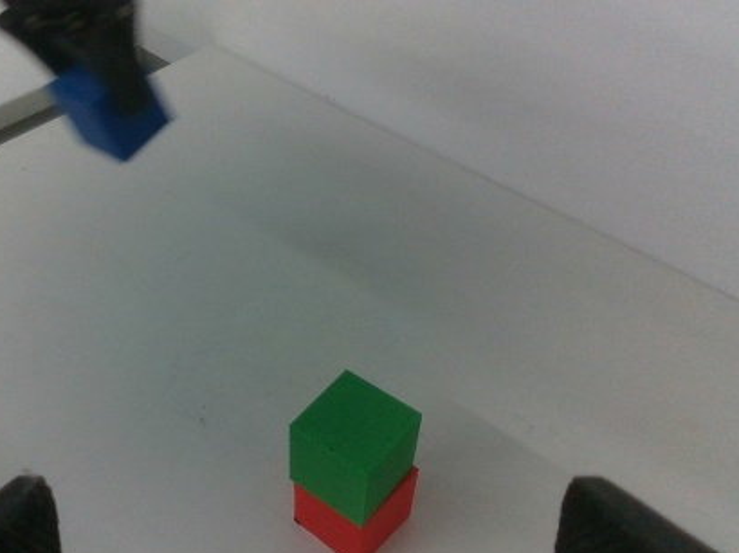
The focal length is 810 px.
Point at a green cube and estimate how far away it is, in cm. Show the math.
Pixel: (357, 429)
Edges: (316, 496), (386, 394)
Apparent span = √((386 − 316)² + (496 − 394)²) = 124 px
Real span ≈ 6.8 cm
Depth = focal length × real span ÷ apparent span = 810 × 6.8 ÷ 124 = 44.4 cm
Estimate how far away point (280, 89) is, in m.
0.808
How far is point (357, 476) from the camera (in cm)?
40.3
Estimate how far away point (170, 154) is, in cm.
74.4
